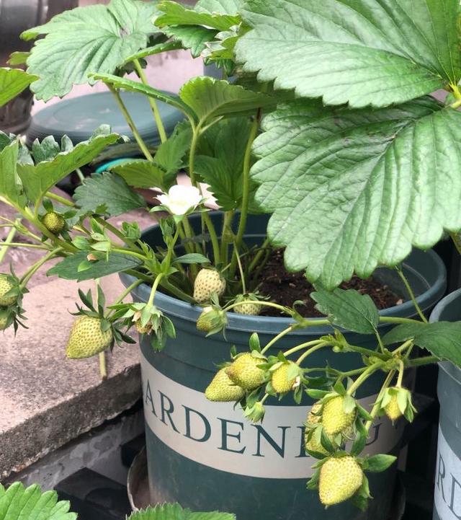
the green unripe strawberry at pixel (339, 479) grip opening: 2.4 cm
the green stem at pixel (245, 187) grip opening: 0.4 cm
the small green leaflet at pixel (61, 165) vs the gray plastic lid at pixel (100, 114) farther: the gray plastic lid
